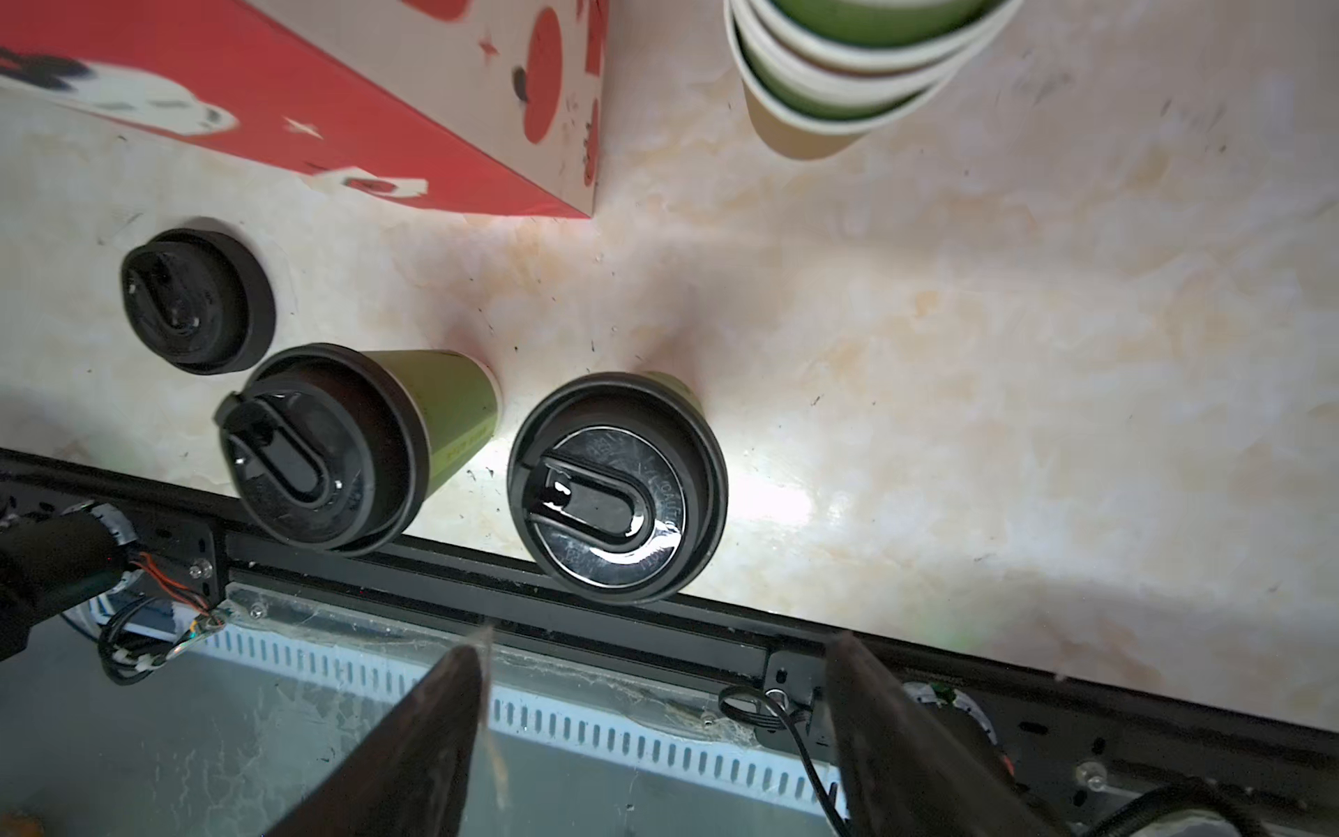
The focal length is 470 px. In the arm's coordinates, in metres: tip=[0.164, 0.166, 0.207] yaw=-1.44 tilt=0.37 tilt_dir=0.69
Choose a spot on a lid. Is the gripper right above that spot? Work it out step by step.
Lid: pixel (197, 294)
Going straight down, the gripper lands at: (687, 512)
Gap right in the picture ≈ -0.321 m
Gap up in the picture ≈ 0.076 m
Picture right, in the arm's axes = (cos(yaw), sin(yaw)) = (cos(-1.44), sin(-1.44)) = (0.130, -0.991)
Picture up, in the arm's axes = (-sin(yaw), cos(yaw)) = (0.991, 0.130)
Move = gap right × picture right + gap up × picture up = -0.321 × (0.130, -0.991) + 0.076 × (0.991, 0.130) = (0.034, 0.328) m
Goal = tip + move = (0.164, 0.166) + (0.034, 0.328) = (0.198, 0.494) m
Distance to move = √(0.034² + 0.328²) = 0.330 m
Lined up (within 0.02 m)? 0.330 ≥ 0.02, so no
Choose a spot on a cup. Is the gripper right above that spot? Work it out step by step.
Cup: pixel (346, 431)
Going straight down, the gripper lands at: (687, 512)
Gap right in the picture ≈ -0.135 m
Gap up in the picture ≈ 0.022 m
Picture right, in the arm's axes = (cos(yaw), sin(yaw)) = (cos(-1.44), sin(-1.44)) = (0.130, -0.991)
Picture up, in the arm's axes = (-sin(yaw), cos(yaw)) = (0.991, 0.130)
Move = gap right × picture right + gap up × picture up = -0.135 × (0.130, -0.991) + 0.022 × (0.991, 0.130) = (0.004, 0.137) m
Goal = tip + move = (0.164, 0.166) + (0.004, 0.137) = (0.168, 0.303) m
Distance to move = √(0.004² + 0.137²) = 0.137 m
Lined up (within 0.02 m)? 0.137 ≥ 0.02, so no
